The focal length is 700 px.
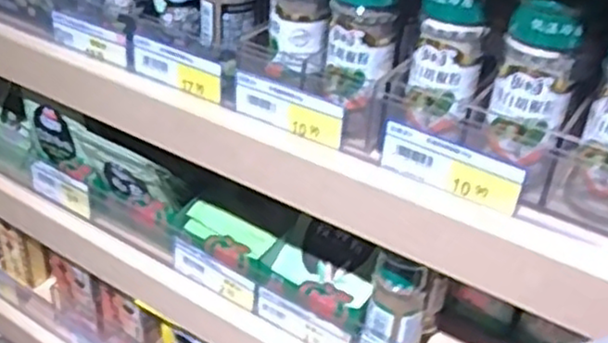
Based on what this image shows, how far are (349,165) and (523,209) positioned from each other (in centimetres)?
10.0

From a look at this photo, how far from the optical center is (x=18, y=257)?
2.642ft

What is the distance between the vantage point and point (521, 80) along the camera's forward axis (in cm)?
36.1

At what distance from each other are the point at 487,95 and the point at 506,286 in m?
0.102

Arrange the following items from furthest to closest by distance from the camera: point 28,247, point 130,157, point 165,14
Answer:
point 28,247, point 130,157, point 165,14

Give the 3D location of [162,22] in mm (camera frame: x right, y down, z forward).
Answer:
(-98, -103, 475)

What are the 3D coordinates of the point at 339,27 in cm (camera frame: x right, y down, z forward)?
(2.0, -8.2, 39.5)

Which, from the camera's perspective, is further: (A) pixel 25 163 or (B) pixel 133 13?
(A) pixel 25 163

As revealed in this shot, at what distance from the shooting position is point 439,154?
385 mm

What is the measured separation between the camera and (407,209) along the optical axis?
15.75 inches

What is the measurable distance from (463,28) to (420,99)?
0.046 metres

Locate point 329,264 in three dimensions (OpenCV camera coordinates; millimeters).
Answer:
(19, 70, 531)

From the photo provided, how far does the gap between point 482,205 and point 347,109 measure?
9.3 cm

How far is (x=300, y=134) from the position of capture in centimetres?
43.2

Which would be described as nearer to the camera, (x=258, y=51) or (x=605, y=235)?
(x=605, y=235)

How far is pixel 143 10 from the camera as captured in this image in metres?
0.492

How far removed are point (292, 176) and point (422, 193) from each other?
8.6cm

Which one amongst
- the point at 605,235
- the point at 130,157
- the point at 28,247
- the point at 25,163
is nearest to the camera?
the point at 605,235

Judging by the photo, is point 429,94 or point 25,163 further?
point 25,163

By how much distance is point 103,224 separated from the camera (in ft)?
2.021

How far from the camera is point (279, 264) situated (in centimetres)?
54.1

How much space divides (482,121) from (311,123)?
0.327ft

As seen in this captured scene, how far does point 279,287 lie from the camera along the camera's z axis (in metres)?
0.517
